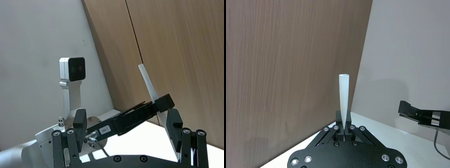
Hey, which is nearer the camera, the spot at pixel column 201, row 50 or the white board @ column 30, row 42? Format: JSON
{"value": "spot at pixel column 201, row 50"}
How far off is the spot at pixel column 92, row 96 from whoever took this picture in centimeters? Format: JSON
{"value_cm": 100.4}
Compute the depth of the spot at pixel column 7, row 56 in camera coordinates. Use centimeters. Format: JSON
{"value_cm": 81.3}
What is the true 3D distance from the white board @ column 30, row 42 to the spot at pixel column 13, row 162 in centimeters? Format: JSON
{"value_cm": 61.0}
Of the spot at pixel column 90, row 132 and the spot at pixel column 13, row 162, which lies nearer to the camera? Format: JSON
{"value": "spot at pixel column 90, row 132"}
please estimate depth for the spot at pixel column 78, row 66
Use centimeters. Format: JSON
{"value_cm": 34.4}
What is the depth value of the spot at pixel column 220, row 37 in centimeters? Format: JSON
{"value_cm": 39.9}
